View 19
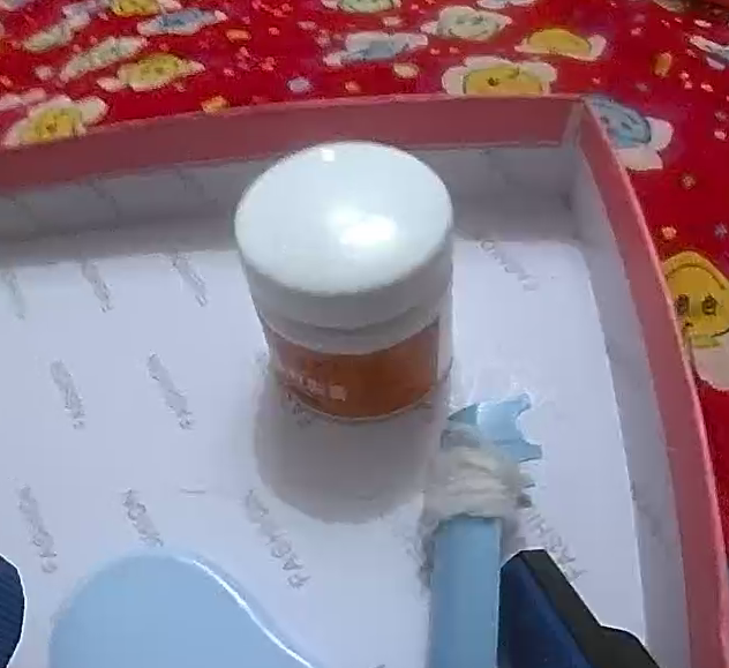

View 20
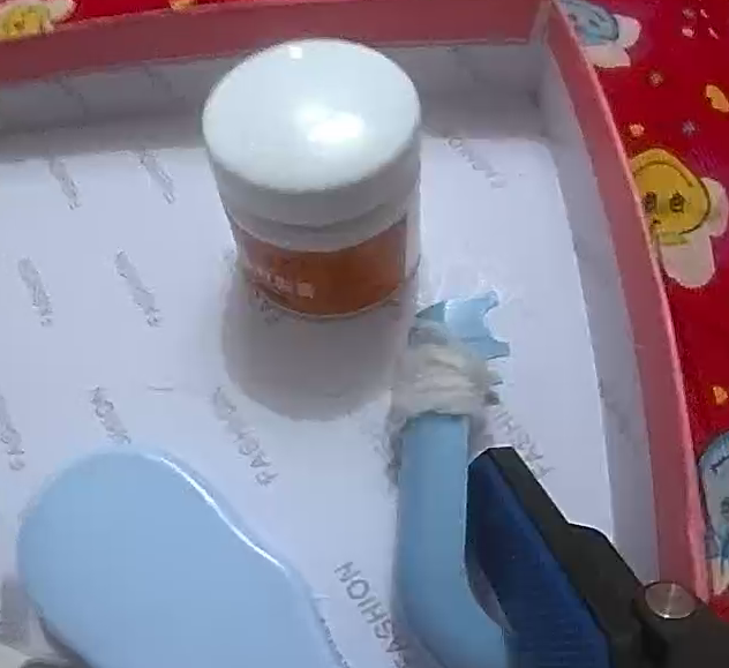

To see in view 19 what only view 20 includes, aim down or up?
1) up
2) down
2
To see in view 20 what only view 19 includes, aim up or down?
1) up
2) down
1
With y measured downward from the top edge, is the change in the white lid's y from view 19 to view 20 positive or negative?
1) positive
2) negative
2
